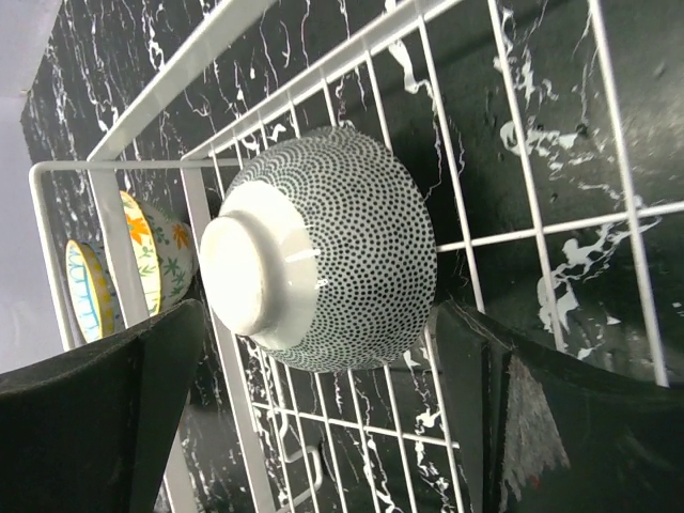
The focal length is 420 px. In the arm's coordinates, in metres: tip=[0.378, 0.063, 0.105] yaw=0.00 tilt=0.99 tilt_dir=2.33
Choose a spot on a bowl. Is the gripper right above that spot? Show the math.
Bowl: at (319, 250)
Spot straight below the gripper: (330, 304)
Error right in the picture ≈ -0.004 m
Error up in the picture ≈ 0.019 m
Picture right, in the arm's axes = (cos(yaw), sin(yaw)) = (cos(0.00), sin(0.00)) = (1.000, 0.000)
Picture up, in the arm's axes = (-sin(yaw), cos(yaw)) = (0.000, 1.000)
Move = error right × picture right + error up × picture up = -0.004 × (1.000, 0.000) + 0.019 × (0.000, 1.000) = (-0.004, 0.019) m
Goal = tip + move = (0.378, 0.063) + (-0.004, 0.019) = (0.374, 0.082) m
Length of the move = √((-0.004)² + 0.019²) = 0.019 m
Lined up (within 0.02 m)? 0.019 < 0.02, so yes
